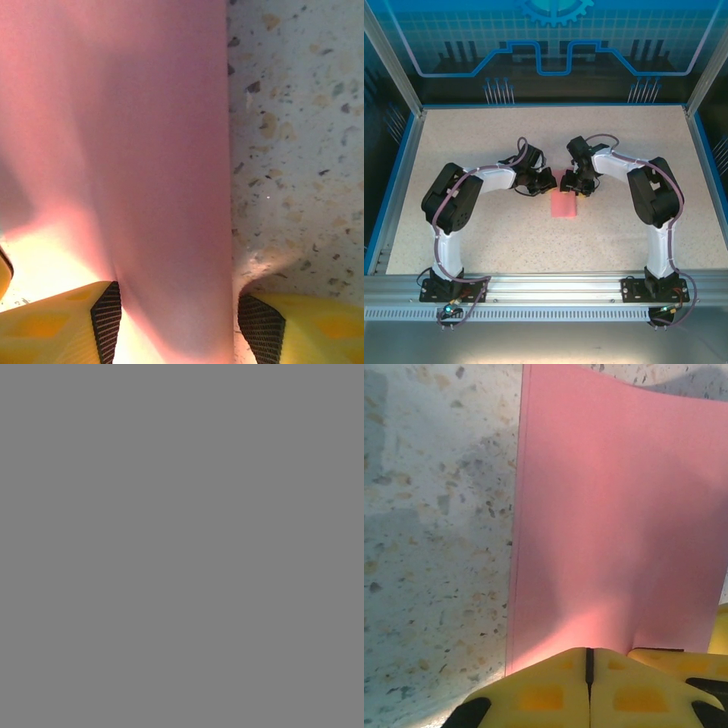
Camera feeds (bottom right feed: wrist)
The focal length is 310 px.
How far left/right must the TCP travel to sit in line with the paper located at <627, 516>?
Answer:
right: 1.2 centimeters
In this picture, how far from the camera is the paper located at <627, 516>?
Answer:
around 10.2 centimeters
